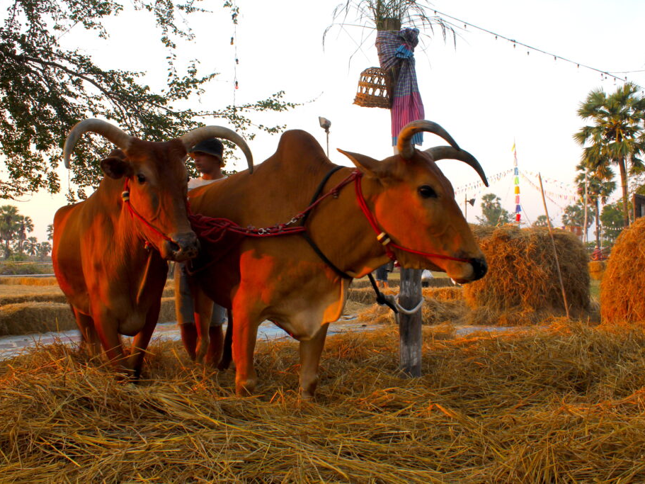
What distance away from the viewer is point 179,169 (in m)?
3.25

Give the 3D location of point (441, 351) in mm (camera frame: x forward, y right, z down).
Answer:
(4985, 1118, 1031)

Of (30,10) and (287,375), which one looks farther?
(30,10)

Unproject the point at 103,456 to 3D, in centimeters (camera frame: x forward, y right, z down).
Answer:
(216, -88, 86)

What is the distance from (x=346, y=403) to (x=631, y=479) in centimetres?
155

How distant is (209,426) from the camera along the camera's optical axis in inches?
99.3

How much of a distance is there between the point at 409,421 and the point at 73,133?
2586mm

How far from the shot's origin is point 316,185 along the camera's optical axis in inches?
133

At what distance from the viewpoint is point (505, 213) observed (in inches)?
3128

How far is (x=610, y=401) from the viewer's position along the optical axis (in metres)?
2.97

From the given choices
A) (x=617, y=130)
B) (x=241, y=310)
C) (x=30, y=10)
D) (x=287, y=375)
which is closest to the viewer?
(x=241, y=310)

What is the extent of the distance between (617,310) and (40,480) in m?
7.03

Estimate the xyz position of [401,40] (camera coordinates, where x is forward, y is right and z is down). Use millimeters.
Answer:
(4676, 692, -1770)

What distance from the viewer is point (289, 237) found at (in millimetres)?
3213

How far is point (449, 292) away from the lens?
45.7 ft

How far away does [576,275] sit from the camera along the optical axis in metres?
9.68

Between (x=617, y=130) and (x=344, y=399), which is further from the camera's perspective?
(x=617, y=130)

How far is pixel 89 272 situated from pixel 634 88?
2779 cm

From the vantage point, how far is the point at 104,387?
107 inches

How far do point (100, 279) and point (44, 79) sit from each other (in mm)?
5317

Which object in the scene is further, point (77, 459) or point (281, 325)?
point (281, 325)

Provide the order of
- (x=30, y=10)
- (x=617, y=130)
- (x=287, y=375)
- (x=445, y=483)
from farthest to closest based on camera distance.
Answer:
(x=617, y=130)
(x=30, y=10)
(x=287, y=375)
(x=445, y=483)

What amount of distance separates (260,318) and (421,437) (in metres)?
1.14
